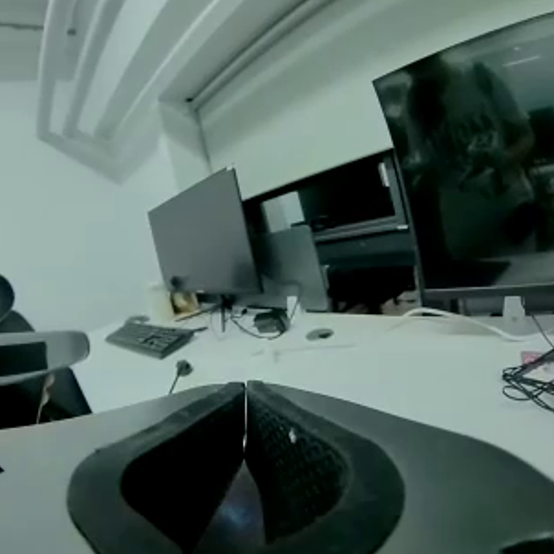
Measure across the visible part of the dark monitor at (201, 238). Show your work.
Physical size ≈ 34.1 cm
Endpoints: (190, 189), (214, 292)
Apparent size = √((214 − 190)² + (292 − 189)²) = 106 px
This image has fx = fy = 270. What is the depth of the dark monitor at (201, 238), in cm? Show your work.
Distance from the camera = focal length × physical size / apparent size = 270 × 34.1 / 106 = 86.9 cm
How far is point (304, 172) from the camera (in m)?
0.964
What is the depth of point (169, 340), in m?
0.754
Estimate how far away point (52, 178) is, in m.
1.496
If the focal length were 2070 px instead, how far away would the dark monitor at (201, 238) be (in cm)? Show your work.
Distance from the camera = focal length × physical size / apparent size = 2070 × 34.1 / 106 = 665.9 cm
